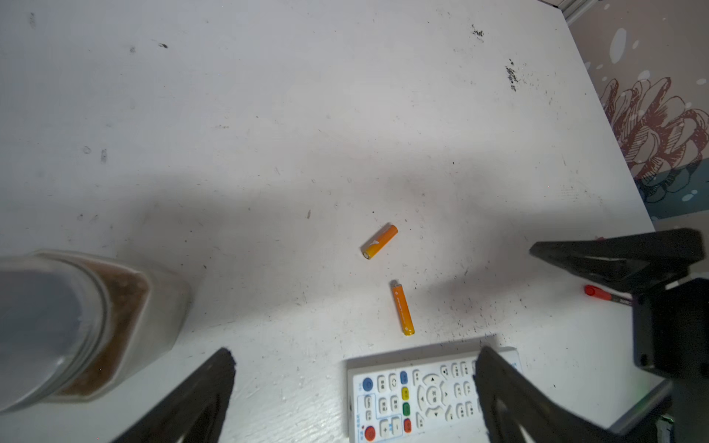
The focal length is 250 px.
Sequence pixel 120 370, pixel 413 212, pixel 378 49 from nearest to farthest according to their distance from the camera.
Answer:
pixel 120 370, pixel 413 212, pixel 378 49

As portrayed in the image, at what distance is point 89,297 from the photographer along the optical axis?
0.085m

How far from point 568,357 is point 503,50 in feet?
1.521

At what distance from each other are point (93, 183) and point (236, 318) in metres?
0.138

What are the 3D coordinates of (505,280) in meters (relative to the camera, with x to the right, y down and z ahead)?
(0.186, 0.074, 0.304)

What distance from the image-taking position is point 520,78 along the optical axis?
1.449 feet

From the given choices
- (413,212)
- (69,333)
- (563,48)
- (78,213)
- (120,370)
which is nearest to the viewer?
(69,333)

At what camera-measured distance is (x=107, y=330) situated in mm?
90

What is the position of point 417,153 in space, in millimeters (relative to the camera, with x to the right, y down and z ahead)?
(79, -72, 305)

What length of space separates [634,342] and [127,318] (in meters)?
0.304

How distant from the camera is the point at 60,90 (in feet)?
0.615

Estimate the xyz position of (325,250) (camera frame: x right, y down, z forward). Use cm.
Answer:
(-2.6, 3.0, 23.1)

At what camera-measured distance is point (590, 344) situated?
331mm

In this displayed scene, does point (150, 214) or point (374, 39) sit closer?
point (150, 214)

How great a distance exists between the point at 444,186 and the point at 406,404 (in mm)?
217

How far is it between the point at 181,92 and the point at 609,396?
58.5cm

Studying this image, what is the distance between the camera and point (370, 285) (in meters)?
0.239

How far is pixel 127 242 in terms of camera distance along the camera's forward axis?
7.04 inches

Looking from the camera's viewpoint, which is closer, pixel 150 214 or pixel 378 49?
pixel 150 214

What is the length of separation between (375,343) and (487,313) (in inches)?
5.58

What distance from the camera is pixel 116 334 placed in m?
0.098

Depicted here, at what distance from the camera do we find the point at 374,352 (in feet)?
0.738

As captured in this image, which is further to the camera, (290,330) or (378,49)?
(378,49)
